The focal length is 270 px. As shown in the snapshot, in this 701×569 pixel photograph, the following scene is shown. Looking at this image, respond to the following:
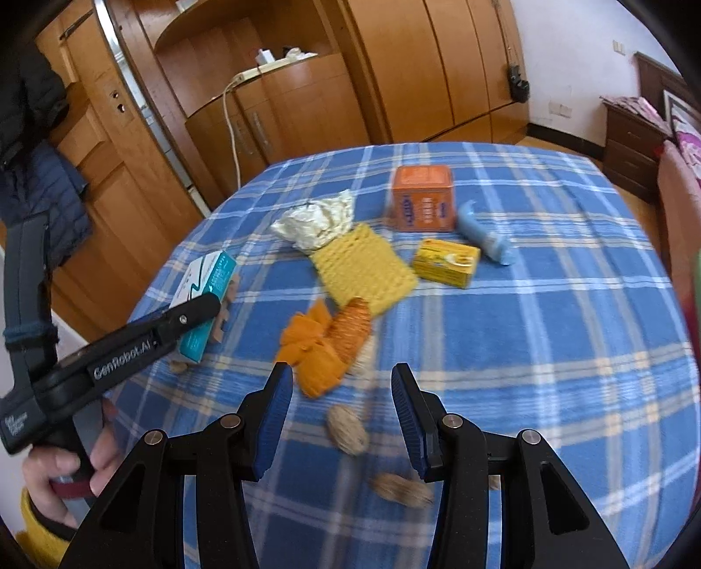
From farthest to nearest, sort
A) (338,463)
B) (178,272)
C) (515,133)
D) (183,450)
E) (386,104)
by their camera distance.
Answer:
(515,133)
(386,104)
(178,272)
(338,463)
(183,450)

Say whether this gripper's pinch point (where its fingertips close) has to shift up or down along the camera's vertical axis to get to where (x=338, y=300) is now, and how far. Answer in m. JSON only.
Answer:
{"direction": "up", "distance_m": 0.036}

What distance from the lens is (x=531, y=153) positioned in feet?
0.882

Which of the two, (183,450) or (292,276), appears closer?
(183,450)

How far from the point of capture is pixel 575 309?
0.131 m

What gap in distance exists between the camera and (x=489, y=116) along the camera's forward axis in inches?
40.32

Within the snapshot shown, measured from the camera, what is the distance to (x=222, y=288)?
19.1 centimetres

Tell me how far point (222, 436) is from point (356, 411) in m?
0.087

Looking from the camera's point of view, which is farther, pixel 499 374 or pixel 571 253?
pixel 571 253

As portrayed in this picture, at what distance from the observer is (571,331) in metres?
0.124

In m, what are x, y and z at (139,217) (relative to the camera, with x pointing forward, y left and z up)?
(0.643, 0.646, 0.258)

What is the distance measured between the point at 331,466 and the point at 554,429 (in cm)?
12.1

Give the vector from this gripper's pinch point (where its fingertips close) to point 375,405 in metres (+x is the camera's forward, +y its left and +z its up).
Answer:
(0.010, -0.016, -0.021)

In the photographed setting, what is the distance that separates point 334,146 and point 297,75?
0.884ft

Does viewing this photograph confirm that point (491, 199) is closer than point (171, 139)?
Yes

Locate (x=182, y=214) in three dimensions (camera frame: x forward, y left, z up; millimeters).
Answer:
(718, 511, 271)

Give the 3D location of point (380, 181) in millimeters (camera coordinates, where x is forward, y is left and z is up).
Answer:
(295, -42, 139)

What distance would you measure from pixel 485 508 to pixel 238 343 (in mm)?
195

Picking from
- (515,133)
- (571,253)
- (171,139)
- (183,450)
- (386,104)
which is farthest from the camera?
(515,133)

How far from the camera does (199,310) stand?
0.159 meters

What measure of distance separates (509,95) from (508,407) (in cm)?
181.7

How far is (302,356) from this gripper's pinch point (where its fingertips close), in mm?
38

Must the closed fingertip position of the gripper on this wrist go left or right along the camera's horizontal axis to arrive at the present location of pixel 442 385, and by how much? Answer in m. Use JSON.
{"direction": "right", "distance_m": 0.052}

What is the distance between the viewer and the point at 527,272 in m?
0.162

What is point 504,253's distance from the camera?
0.536 feet

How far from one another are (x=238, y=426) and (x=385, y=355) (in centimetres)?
10.2

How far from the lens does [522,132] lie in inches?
53.28
